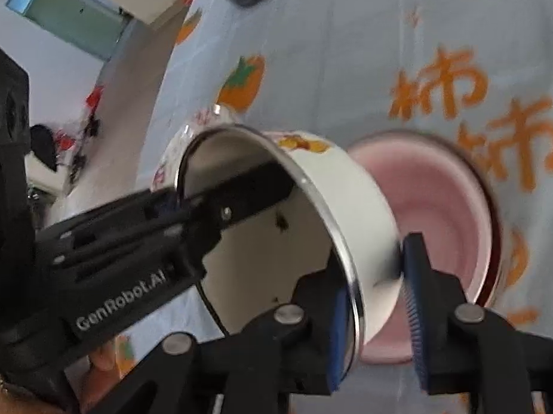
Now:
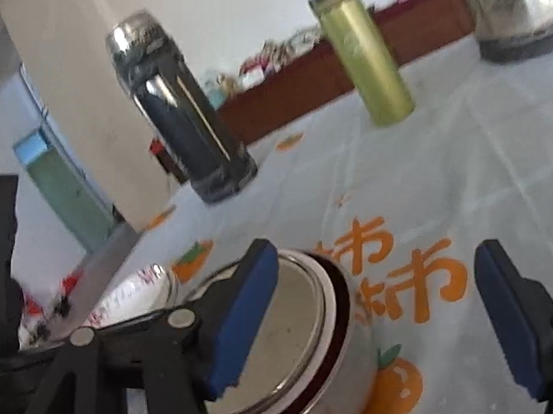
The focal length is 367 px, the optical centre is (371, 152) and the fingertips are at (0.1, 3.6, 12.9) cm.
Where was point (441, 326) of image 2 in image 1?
[544, 198]
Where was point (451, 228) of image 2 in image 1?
out of view
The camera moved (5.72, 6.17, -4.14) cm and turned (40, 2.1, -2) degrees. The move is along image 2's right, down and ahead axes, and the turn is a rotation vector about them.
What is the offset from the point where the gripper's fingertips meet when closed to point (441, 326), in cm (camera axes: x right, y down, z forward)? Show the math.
In image 1: (544, 198)
Lens distortion: noticeable, but triangulation still works here
With the camera's turn undone = (544, 198) rotated by (-40, -2.1, 2) degrees = (594, 553)
Shift in y = 553 - 326 = 227 px
Pixels from centre = 553 - 152 = 401 px
Depth = (focal length · move down - pixels from centre · move ahead) / shift = (367 · 6.17 - 401 · (-4.14)) / 227 = (2264.39 - (-1660.14)) / 227 = 3924.53 / 227 = 17.3 cm
Right of the camera ≈ 3.6 cm
Down from the camera ≈ 9.1 cm
From the fingertips = (right, down, depth) - fingertips = (3.6, 9.1, 17.3) - (0.1, 3.6, 12.9) = (3.5, 5.5, 4.4) cm
Between the fingers? no
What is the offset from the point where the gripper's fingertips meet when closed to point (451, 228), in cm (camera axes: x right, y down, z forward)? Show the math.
In image 1: out of view, so can't triangulate
Depth by eye ≈ 24.7 cm
Right of the camera ≈ 5.6 cm
Down from the camera ≈ 5.3 cm
From the fingertips = (right, down, depth) - fingertips = (5.6, 5.3, 24.7) - (0.1, 3.6, 12.9) = (5.5, 1.7, 11.8) cm
Between the fingers? no
